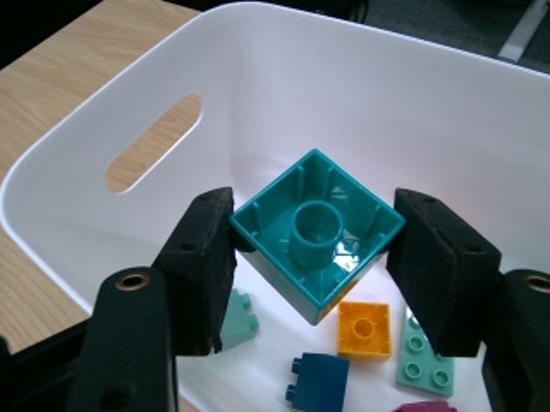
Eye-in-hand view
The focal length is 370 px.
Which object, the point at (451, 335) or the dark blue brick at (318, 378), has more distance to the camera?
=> The dark blue brick at (318, 378) is further away.
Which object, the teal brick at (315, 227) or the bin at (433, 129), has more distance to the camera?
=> The bin is further away.
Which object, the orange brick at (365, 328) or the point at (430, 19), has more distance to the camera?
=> The point at (430, 19) is further away.
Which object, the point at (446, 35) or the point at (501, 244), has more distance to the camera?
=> The point at (446, 35) is further away.
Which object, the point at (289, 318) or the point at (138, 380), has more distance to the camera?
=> The point at (289, 318) is further away.
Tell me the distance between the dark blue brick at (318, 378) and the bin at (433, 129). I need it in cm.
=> Roughly 15.5 centimeters in a straight line.
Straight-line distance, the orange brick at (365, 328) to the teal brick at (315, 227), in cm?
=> Looks like 14.8 centimeters.
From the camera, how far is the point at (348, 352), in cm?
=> The point at (348, 352) sits about 21.9 centimeters away.
